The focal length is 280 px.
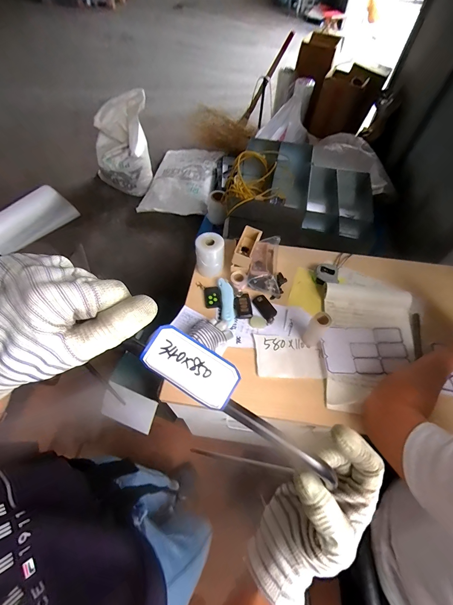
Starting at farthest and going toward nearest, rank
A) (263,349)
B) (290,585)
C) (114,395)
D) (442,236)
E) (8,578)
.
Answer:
(442,236), (114,395), (263,349), (290,585), (8,578)

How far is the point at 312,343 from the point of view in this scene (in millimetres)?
645

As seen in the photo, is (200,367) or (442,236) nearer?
(200,367)

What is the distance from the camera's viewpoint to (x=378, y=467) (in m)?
0.214

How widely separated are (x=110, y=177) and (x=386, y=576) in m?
1.941

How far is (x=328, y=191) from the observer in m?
1.609

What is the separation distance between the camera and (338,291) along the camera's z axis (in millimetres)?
716

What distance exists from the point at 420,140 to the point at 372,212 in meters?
0.706

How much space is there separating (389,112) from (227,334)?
2263 millimetres

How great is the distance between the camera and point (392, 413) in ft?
1.744

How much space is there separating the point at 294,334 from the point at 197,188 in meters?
1.397

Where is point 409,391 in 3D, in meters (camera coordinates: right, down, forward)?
(0.358, 0.173, 0.542)

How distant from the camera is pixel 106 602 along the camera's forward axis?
0.772ft

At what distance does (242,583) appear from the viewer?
9.13 inches

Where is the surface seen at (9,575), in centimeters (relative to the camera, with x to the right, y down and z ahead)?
(-14.0, 17.6, 17.8)

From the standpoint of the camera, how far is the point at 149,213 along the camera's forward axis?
1.707m

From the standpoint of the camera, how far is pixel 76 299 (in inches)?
6.09

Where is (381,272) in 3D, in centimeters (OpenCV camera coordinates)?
(42.6, -8.3, 76.1)

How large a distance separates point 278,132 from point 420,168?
988 mm

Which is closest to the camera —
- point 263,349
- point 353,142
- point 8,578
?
point 8,578

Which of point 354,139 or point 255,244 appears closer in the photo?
point 255,244

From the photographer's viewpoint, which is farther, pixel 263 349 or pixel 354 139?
pixel 354 139

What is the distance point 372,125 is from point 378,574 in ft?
9.262
